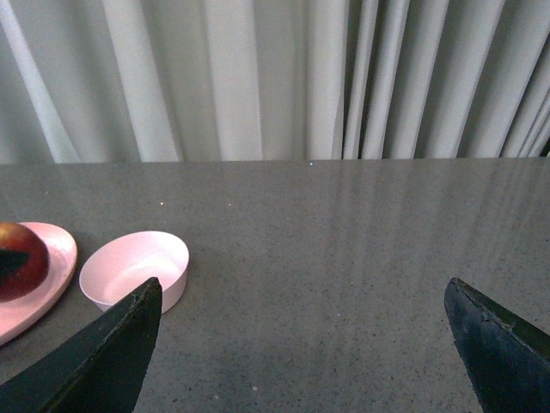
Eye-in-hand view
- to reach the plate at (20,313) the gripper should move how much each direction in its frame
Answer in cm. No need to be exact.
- 29 cm to the left, 22 cm down and 19 cm forward, relative to the hand.
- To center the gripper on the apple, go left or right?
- Left, as far as I can tell.
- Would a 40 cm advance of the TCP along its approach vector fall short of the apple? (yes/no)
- No.
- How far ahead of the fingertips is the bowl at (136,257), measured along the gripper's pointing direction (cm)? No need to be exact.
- Looks like 28 cm.
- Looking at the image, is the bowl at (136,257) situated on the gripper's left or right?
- It's left for the bowl at (136,257).
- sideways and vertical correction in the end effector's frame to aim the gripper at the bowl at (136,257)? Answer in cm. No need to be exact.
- The sideways and vertical offset from the gripper's axis to the bowl at (136,257) is 19 cm to the left and 20 cm down.
